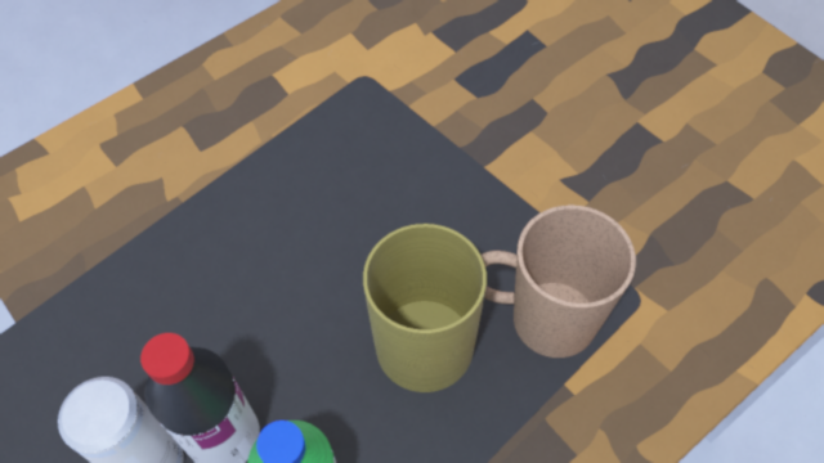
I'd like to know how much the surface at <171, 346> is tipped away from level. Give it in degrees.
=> 0
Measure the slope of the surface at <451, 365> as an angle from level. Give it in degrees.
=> 89
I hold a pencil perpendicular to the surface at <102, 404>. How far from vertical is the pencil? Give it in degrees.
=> 0
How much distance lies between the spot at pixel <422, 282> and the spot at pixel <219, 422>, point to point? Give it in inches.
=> 8.6
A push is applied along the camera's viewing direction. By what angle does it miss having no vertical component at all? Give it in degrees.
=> 59
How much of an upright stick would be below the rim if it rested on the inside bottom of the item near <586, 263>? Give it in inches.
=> 4.5
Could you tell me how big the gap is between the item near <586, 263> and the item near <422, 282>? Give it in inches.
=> 0.3
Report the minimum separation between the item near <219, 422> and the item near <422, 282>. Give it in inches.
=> 4.3
